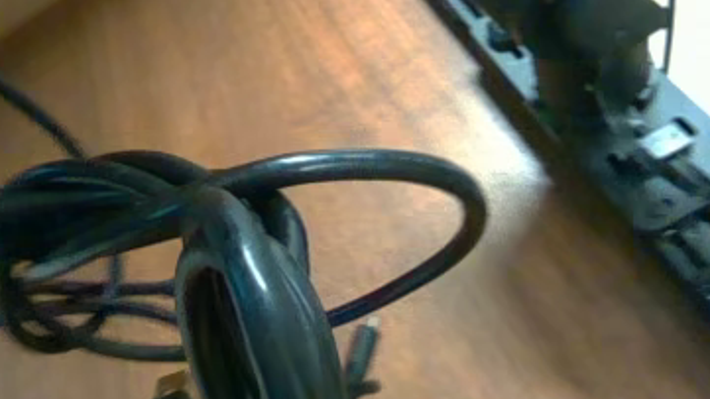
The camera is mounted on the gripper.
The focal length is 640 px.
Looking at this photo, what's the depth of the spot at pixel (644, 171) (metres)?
Approximately 0.354 metres.
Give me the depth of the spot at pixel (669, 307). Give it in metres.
Approximately 0.339 metres.
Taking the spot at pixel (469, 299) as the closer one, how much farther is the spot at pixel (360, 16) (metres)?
Approximately 0.173 metres.
